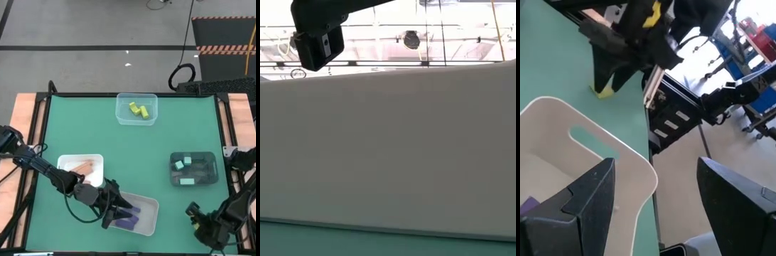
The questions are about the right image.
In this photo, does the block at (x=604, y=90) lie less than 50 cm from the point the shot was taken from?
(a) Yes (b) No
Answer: a
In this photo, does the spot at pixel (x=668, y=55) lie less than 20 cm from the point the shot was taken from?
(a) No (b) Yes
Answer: a
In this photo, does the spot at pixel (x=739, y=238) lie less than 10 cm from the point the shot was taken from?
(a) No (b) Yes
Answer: b
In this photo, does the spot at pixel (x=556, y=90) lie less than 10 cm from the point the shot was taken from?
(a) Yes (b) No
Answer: b
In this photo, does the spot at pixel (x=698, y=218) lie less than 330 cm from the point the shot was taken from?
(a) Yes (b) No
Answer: a
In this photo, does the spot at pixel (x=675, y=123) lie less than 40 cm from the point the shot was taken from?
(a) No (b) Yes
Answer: a
